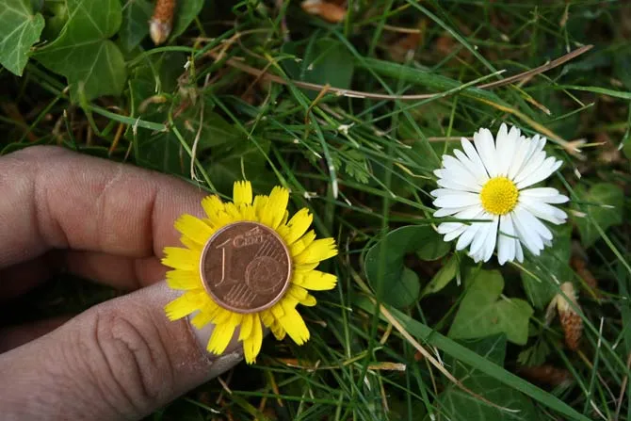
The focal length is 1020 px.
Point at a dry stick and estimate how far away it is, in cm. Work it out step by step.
Pixel: (427, 96)
Edge pixels: (212, 54), (590, 48)
Apparent size = sqrt((590 - 212)**2 + (54 - 48)**2) = 378 px
Actual size ~ 7.3 cm
Distance = focal length * actual size / apparent size = 1020 * 7.3 / 378 = 19.7 cm
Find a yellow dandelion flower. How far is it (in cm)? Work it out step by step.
Pixel: (247, 269)
Edge pixels: (169, 318), (311, 215)
Apparent size = sqrt((311 - 169)**2 + (318 - 215)**2) = 175 px
Actual size ~ 3.1 cm
Distance = focal length * actual size / apparent size = 1020 * 3.1 / 175 = 18.1 cm
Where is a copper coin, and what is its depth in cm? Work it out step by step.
Pixel: (246, 267)
Edge pixels: (222, 228), (269, 306)
Apparent size = sqrt((269 - 222)**2 + (306 - 228)**2) = 91 px
Actual size ~ 1.6 cm
Distance = focal length * actual size / apparent size = 1020 * 1.6 / 91 = 17.9 cm
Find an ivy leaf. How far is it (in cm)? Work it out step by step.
Pixel: (490, 311)
Edge pixels: (462, 299), (527, 327)
Apparent size = sqrt((527 - 462)**2 + (327 - 299)**2) = 71 px
Actual size ~ 1.4 cm
Distance = focal length * actual size / apparent size = 1020 * 1.4 / 71 = 20.1 cm
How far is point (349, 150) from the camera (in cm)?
20.8
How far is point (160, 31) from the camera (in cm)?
20.5
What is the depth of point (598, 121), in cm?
23.4
